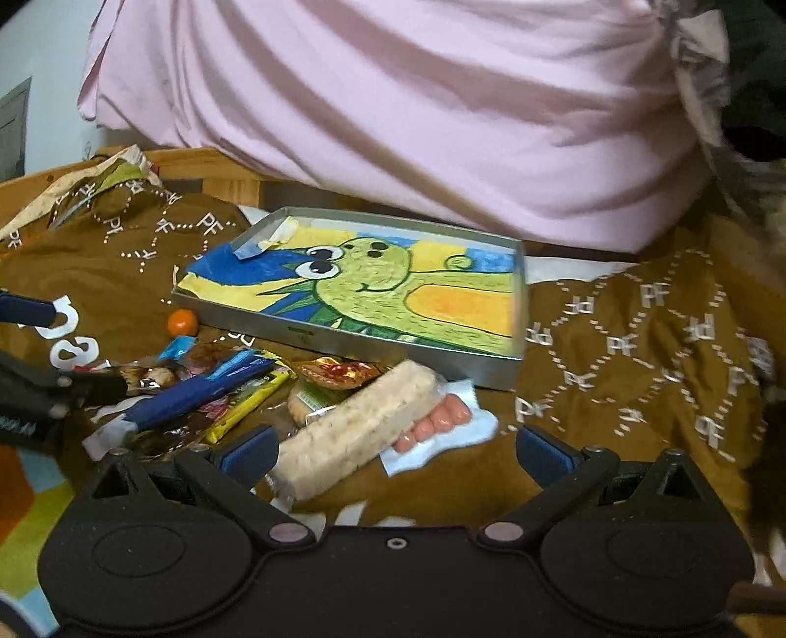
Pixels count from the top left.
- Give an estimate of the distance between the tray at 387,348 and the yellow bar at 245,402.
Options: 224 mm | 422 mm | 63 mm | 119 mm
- 119 mm
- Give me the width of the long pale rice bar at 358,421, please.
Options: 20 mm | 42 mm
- 42 mm
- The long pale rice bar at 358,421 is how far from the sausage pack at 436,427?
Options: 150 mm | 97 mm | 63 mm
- 63 mm
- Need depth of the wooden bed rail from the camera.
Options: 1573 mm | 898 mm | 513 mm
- 513 mm
